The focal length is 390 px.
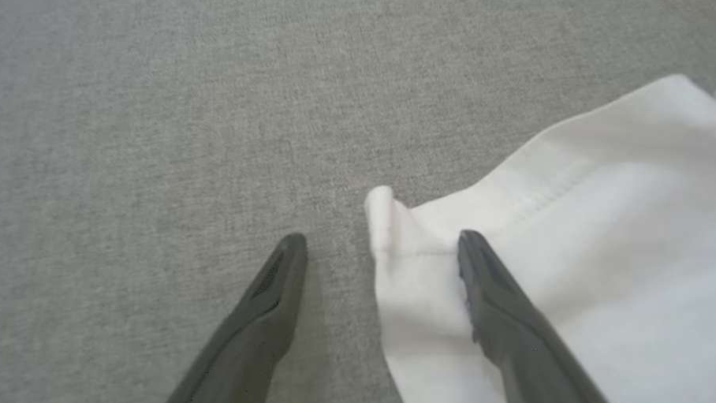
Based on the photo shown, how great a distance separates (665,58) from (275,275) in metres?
0.160

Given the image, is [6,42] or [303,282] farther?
[6,42]

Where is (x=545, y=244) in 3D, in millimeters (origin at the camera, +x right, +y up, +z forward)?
(50, -11, 99)

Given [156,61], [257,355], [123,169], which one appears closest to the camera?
[257,355]

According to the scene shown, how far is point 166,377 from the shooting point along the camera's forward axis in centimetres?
9.4

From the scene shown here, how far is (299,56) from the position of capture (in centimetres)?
14.2

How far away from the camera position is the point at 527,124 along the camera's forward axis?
125mm

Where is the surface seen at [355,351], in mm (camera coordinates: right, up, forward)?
(-1, -37, 96)

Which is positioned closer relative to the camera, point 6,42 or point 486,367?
point 486,367

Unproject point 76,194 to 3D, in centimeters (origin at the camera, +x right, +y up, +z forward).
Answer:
(-8.4, 0.2, 11.8)

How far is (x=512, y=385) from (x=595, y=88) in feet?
0.365

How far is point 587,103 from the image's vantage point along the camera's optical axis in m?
0.128

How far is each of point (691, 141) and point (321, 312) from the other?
0.392 ft

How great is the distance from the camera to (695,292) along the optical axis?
3.65 inches

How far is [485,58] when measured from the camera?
13.9 cm

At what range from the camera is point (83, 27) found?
0.155m

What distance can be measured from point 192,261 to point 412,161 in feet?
0.228

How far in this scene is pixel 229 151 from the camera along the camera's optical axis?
0.403 ft

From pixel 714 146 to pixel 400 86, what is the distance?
3.87 inches

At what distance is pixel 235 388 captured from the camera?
0.066 metres

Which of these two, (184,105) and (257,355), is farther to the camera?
(184,105)

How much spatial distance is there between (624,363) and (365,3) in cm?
15.0

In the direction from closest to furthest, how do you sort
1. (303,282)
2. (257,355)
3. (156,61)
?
(257,355), (303,282), (156,61)
